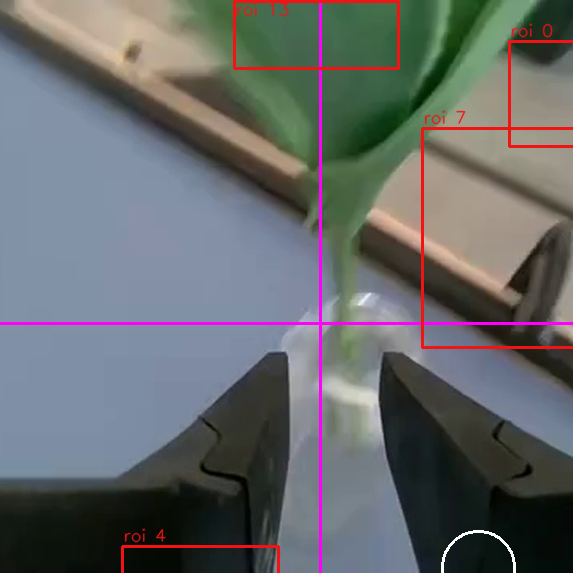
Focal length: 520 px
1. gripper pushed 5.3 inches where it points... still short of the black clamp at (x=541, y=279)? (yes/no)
yes
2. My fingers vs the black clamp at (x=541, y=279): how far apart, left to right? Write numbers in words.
six inches to the right
